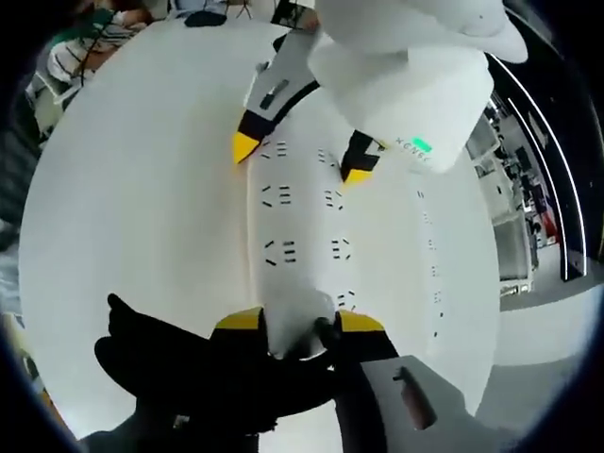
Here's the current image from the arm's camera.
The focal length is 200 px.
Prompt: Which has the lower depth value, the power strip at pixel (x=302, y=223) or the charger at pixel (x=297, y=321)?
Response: The charger

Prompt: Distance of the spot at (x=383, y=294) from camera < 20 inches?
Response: Yes

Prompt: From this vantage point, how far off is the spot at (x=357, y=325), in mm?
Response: 90 millimetres

